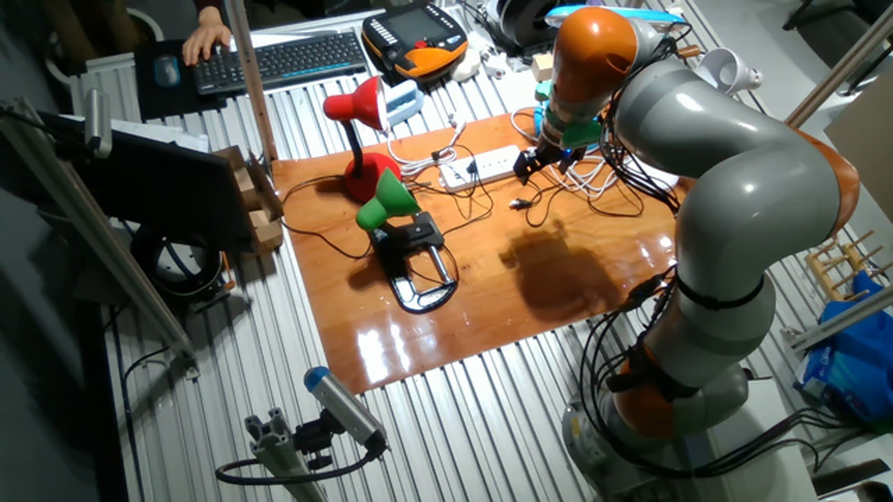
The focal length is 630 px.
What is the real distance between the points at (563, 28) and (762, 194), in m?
0.439
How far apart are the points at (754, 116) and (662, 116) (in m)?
0.110
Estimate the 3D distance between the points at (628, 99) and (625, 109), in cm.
1.3
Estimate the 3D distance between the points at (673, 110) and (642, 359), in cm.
36.2
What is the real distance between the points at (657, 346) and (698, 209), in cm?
27.1
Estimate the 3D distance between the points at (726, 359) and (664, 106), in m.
0.349
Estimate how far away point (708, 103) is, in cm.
81.3
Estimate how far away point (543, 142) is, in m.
1.207
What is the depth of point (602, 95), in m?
1.022
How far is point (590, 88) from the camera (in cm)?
100.3
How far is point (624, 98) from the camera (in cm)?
88.2
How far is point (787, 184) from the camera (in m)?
0.696
